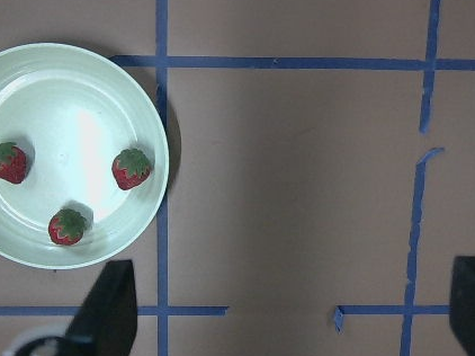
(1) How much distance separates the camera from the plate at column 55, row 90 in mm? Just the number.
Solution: 460
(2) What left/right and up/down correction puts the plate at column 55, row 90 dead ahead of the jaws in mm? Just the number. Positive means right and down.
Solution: -192, -21
